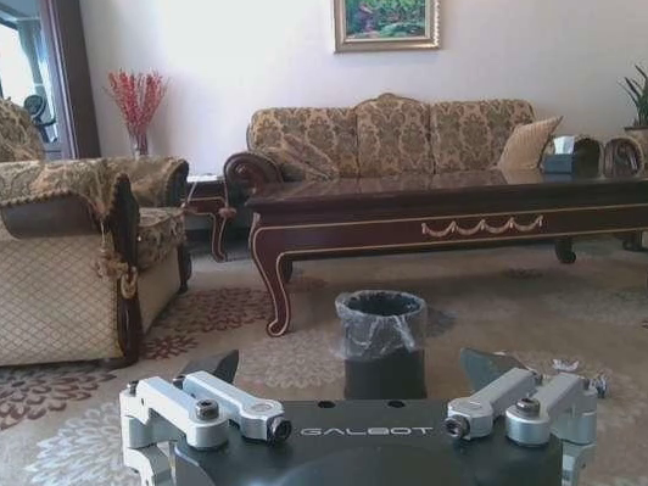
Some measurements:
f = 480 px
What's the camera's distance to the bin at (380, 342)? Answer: approx. 1.19 m
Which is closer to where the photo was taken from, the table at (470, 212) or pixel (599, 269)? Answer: the table at (470, 212)
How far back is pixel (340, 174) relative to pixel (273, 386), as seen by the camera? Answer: approx. 1.98 m
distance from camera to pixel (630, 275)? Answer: approx. 2.28 m
